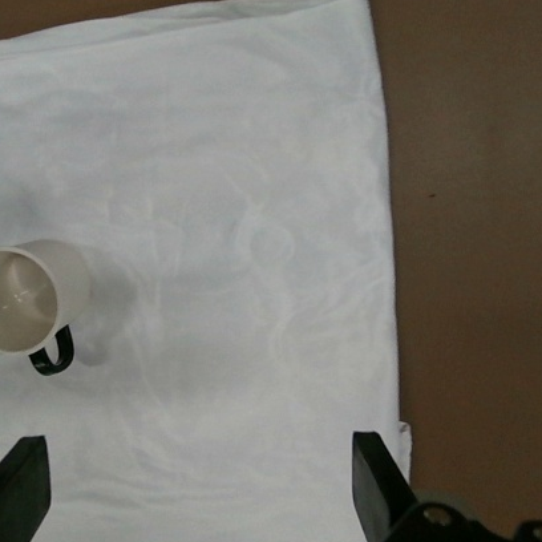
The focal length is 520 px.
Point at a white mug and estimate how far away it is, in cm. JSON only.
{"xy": [27, 290], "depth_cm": 50.0}
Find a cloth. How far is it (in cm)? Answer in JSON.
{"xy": [198, 144], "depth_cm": 49.2}
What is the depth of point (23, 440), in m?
0.151
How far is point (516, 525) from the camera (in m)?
0.509
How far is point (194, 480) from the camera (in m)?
0.510
